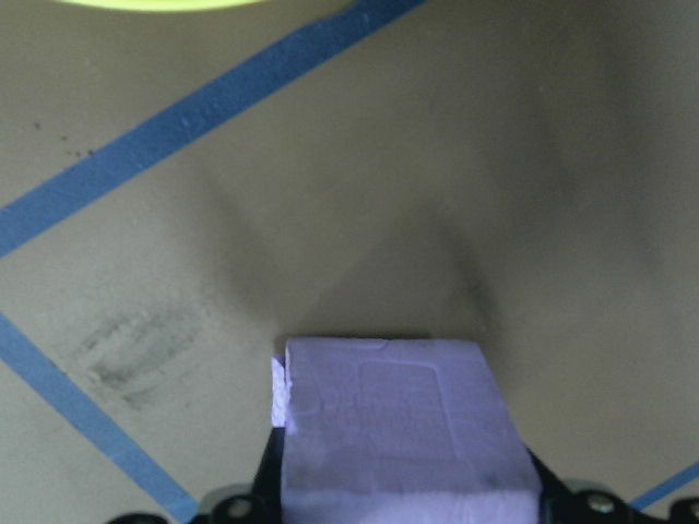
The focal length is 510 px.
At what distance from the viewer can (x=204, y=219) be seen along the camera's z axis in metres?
0.14

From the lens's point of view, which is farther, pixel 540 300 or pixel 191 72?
pixel 540 300

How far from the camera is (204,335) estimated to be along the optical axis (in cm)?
15.2

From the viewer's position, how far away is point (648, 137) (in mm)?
159

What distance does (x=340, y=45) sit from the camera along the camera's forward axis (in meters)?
0.13

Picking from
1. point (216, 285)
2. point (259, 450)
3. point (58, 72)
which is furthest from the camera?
point (259, 450)

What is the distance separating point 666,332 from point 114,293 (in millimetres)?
195

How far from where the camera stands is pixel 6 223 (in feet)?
0.42

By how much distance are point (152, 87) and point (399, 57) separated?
0.06m

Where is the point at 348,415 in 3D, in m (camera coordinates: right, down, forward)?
(-0.001, 0.040, 0.132)

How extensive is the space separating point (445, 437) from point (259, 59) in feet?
0.35

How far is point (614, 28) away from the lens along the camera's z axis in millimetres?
143

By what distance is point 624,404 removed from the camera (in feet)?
0.67

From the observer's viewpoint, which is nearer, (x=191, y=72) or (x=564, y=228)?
(x=191, y=72)

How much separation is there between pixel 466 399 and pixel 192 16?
0.403 ft

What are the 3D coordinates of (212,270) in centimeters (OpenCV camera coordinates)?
(-4.0, 0.3, 14.4)

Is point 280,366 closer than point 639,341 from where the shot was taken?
Yes

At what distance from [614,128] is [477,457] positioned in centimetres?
10.7

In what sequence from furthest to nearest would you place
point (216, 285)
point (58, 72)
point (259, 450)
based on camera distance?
1. point (259, 450)
2. point (216, 285)
3. point (58, 72)

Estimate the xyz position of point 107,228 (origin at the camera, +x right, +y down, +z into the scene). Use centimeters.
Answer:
(-6.5, -0.9, 13.4)

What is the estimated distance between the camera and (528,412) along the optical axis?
0.19 meters

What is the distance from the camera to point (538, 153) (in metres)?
0.15
